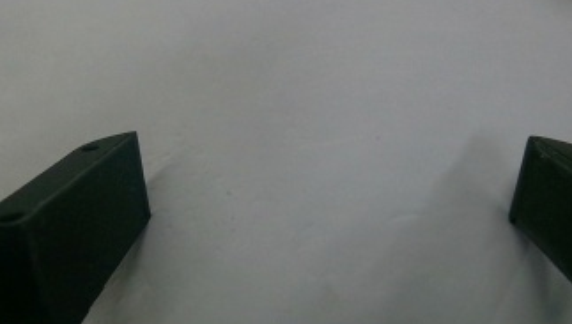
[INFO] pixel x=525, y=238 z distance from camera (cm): 9.3
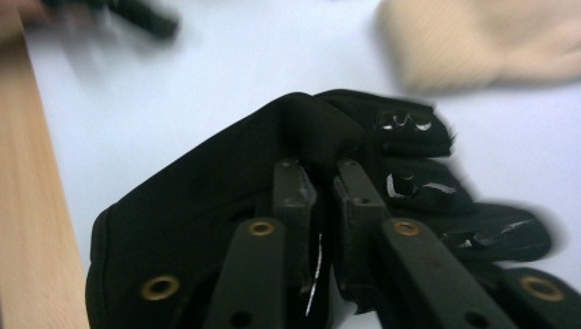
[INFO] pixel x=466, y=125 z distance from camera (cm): 16.9
